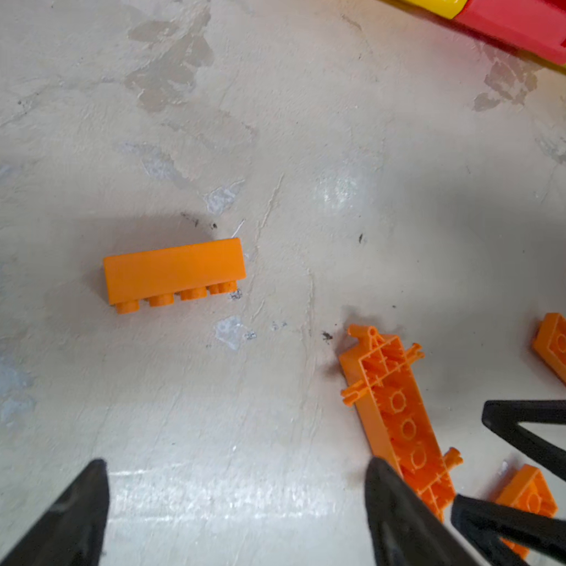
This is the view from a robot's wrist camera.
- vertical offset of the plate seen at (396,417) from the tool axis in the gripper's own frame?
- Down 0.080 m
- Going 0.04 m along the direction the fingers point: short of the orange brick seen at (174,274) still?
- Yep
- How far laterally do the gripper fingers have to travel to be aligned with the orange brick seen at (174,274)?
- Left 0.028 m
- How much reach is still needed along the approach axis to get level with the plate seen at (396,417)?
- 0.088 m
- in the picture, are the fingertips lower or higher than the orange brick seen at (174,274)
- Lower
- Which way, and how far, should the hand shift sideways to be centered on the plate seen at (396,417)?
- Right 0.090 m
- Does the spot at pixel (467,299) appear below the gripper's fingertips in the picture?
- Nope
